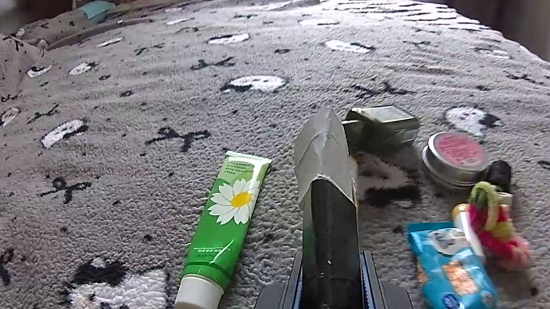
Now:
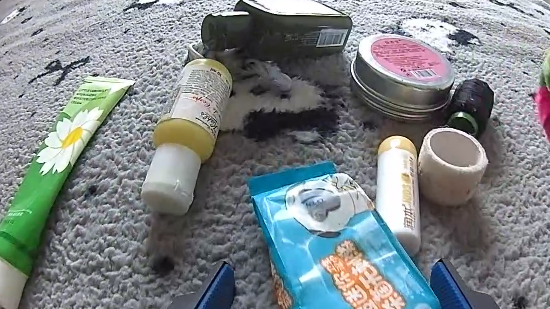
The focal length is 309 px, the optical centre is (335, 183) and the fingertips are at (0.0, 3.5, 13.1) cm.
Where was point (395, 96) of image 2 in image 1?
[454, 177]
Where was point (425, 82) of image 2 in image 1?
[471, 168]
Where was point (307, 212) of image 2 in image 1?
[438, 243]
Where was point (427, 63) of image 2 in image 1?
[471, 153]
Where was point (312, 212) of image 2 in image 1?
[441, 244]
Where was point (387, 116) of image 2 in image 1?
[449, 189]
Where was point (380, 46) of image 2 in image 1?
[442, 142]
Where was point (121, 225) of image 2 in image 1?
[299, 258]
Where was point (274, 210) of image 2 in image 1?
[422, 239]
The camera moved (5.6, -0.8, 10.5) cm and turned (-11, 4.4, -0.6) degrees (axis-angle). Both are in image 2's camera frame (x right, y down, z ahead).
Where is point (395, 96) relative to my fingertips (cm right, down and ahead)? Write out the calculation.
Match in image 1: (454, 177)
Lens distortion: too large to triangulate
Depth ≈ 16.9 cm
Right of the camera ≈ 3.5 cm
Down from the camera ≈ -4.9 cm
Offset = (right, down, depth) - fingertips = (3.5, -4.9, 16.9) - (0.0, 3.5, 13.1) = (3.5, -8.4, 3.8) cm
Between the fingers? no
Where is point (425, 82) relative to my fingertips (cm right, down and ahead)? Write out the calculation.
Match in image 1: (471, 168)
Lens distortion: too large to triangulate
Depth ≈ 16.6 cm
Right of the camera ≈ 5.2 cm
Down from the camera ≈ -5.8 cm
Offset = (right, down, depth) - fingertips = (5.2, -5.8, 16.6) - (0.0, 3.5, 13.1) = (5.2, -9.3, 3.5) cm
Between the fingers? no
